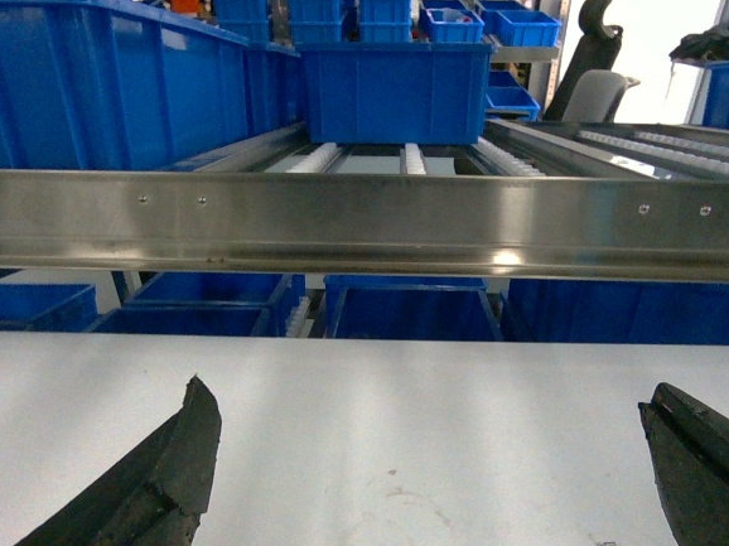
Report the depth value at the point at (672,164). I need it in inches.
From where the picture was taken, the point at (672,164) is about 33.4 inches away.
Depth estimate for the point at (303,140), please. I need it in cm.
Seen from the camera, the point at (303,140) lies at a depth of 97.5 centimeters.
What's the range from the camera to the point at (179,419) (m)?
The range from the camera to the point at (179,419) is 0.090 meters.
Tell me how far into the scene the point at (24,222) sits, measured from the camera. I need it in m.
The distance between the lens and the point at (24,222) is 0.508 meters.
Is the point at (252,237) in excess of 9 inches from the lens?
Yep
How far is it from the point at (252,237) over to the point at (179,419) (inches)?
Going straight from the point at (252,237) to the point at (179,419) covers 16.9 inches.
